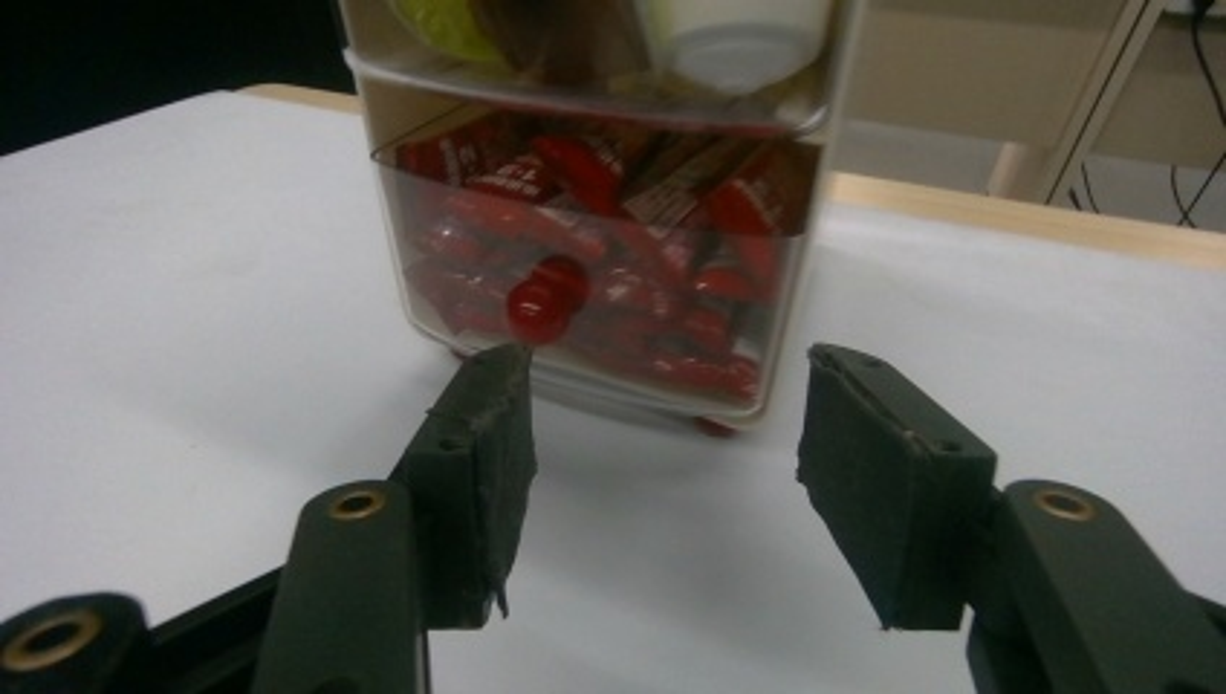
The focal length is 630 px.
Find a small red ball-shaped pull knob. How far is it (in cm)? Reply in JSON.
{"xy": [545, 305], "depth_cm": 15.9}
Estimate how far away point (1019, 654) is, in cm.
6.4
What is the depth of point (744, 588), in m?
0.163
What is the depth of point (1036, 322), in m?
0.258
